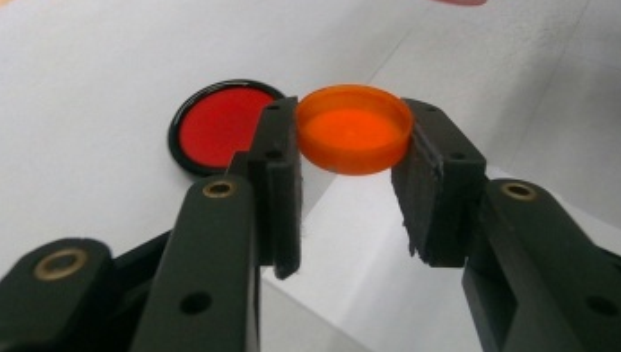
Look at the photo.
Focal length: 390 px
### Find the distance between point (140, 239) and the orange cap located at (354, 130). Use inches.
The orange cap located at (354, 130) lies at a distance from point (140, 239) of about 5.8 in.

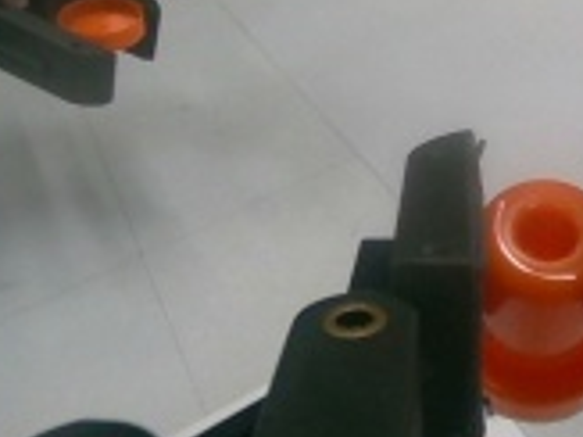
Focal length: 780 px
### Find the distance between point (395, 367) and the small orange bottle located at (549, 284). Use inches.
The small orange bottle located at (549, 284) lies at a distance from point (395, 367) of about 1.2 in.

